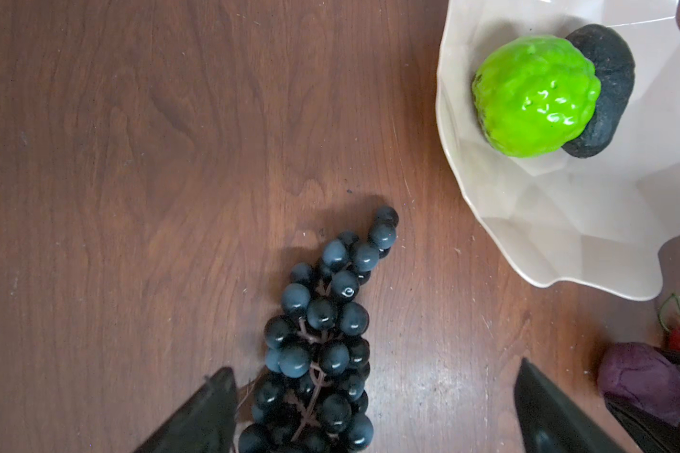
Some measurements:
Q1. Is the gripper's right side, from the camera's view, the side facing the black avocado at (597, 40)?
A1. yes

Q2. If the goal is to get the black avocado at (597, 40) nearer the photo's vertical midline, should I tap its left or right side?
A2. right

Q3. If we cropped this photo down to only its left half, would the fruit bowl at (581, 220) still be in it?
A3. no

